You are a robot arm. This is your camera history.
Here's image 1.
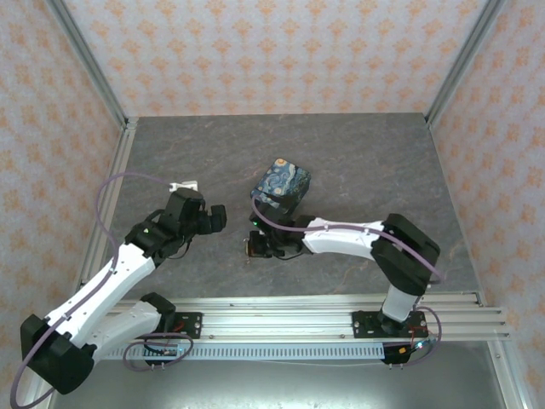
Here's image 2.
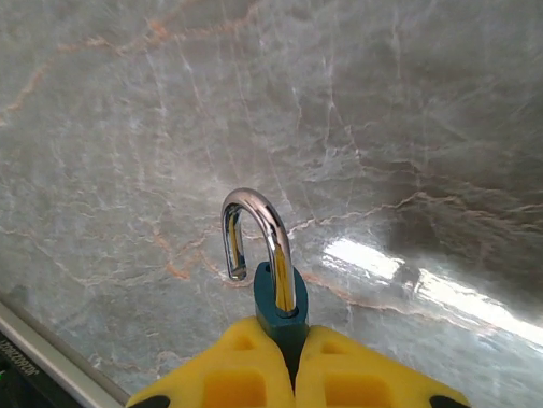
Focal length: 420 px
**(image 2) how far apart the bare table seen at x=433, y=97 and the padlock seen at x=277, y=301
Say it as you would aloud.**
seven centimetres

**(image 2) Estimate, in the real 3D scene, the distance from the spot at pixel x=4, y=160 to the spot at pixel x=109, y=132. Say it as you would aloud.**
eleven centimetres

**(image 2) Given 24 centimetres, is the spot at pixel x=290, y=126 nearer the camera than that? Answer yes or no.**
yes

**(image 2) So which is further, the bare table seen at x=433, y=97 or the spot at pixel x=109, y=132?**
the spot at pixel x=109, y=132

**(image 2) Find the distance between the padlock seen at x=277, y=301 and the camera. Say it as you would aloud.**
nine centimetres

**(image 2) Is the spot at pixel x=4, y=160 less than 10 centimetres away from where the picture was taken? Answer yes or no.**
no

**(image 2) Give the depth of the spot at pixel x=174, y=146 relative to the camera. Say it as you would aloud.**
eighteen centimetres

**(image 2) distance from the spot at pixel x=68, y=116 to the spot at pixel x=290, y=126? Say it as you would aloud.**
fourteen centimetres

